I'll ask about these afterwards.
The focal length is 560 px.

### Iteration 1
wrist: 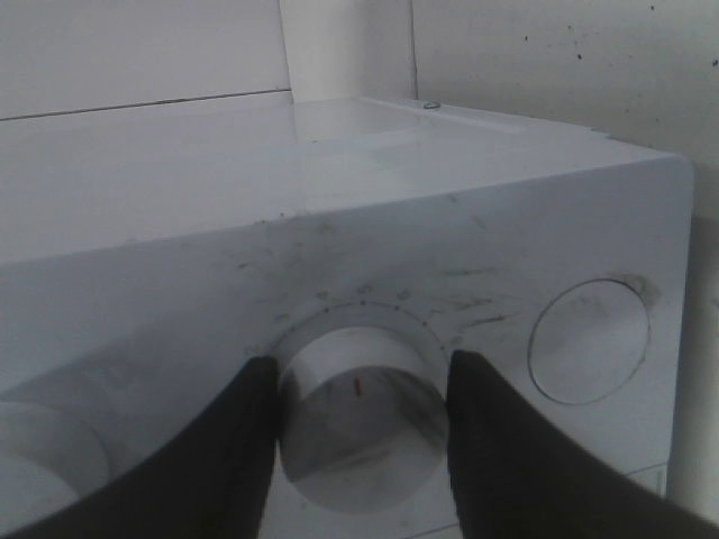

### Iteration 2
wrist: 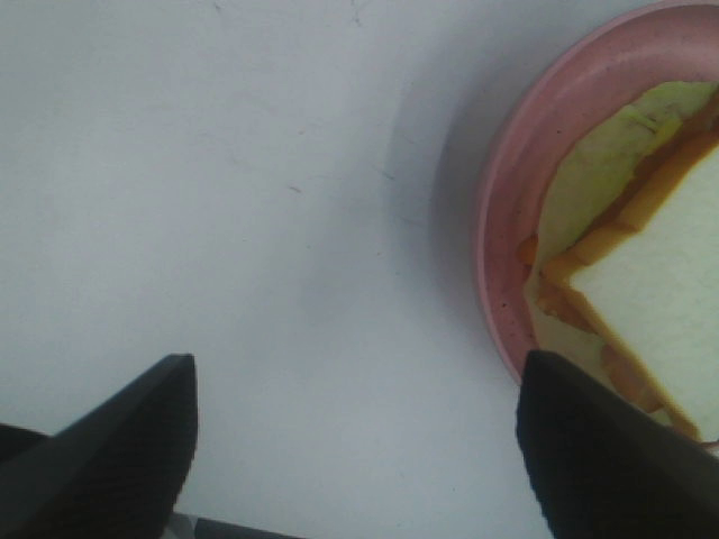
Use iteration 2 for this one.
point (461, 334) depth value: 282 millimetres
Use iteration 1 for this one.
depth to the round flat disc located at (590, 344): 146 millimetres
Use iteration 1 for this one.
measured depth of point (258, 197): 133 millimetres
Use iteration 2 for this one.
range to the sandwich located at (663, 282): 242 millimetres
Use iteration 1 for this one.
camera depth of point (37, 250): 111 millimetres
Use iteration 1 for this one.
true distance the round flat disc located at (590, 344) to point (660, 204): 39 millimetres
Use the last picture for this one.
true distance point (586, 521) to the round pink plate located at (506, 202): 191 millimetres
